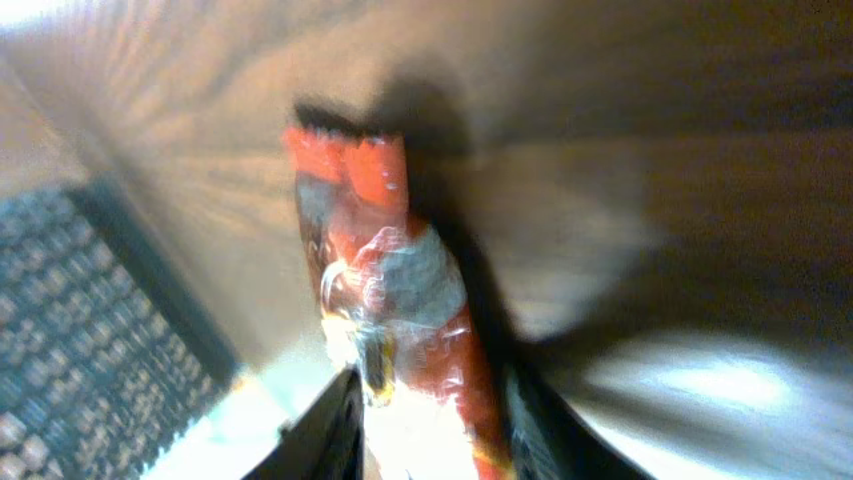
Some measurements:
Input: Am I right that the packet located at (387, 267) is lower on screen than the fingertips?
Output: No.
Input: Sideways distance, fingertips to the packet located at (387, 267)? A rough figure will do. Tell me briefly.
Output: For the packet located at (387, 267): 7 millimetres to the left.
